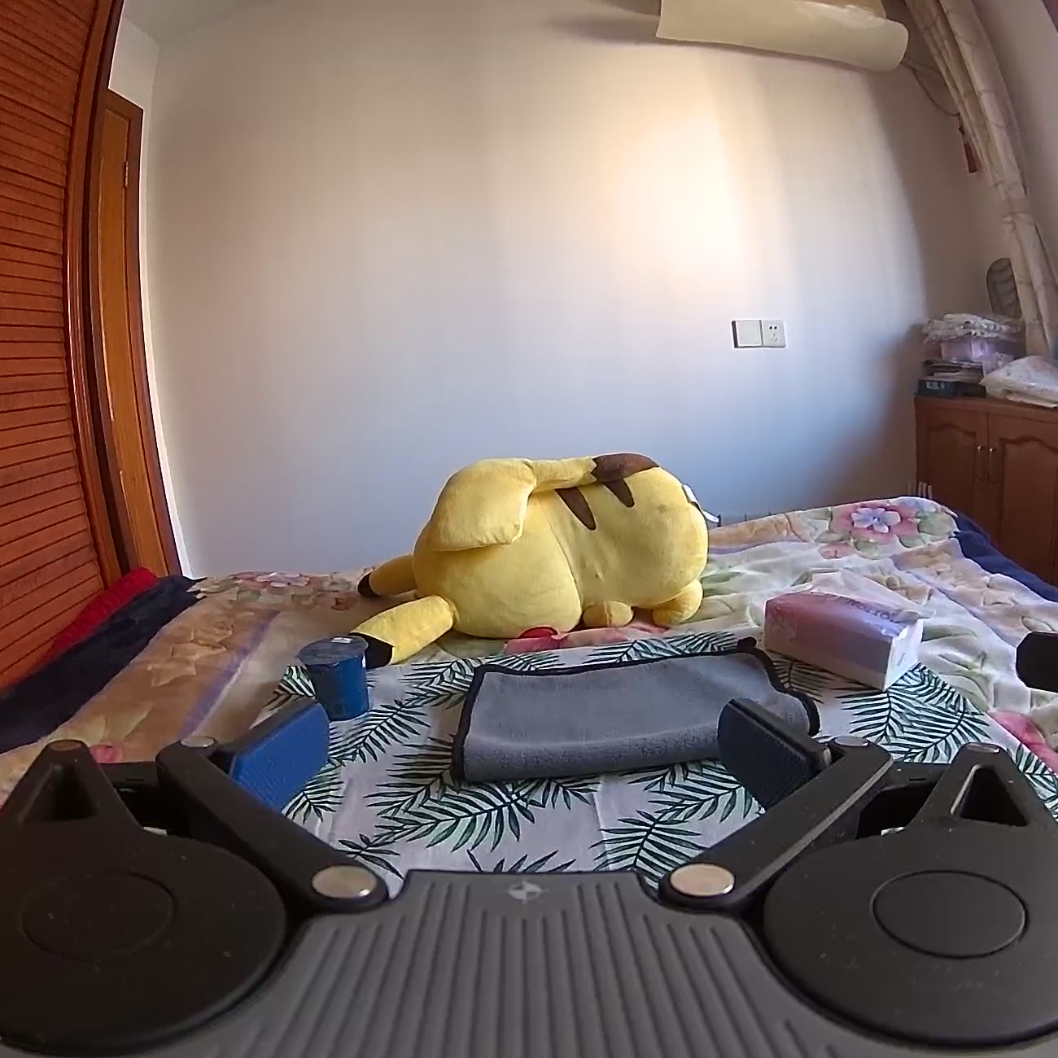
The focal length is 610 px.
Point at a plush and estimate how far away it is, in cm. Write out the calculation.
Position in the image: (563, 545)
Edge pixels: (514, 459), (537, 626)
Apparent span = √((537 − 514)² + (626 − 459)²) = 169 px
Actual span ≈ 21.5 cm
Distance from the camera = focal length × actual span ÷ apparent span = 610 × 21.5 ÷ 169 = 77.6 cm
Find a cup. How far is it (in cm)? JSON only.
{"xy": [336, 673], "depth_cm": 53.9}
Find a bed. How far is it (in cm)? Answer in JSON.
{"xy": [953, 570], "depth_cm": 80.5}
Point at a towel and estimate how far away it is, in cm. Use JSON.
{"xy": [620, 713], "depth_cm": 51.2}
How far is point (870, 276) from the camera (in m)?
1.58
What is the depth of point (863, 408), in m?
1.71
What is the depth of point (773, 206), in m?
1.54
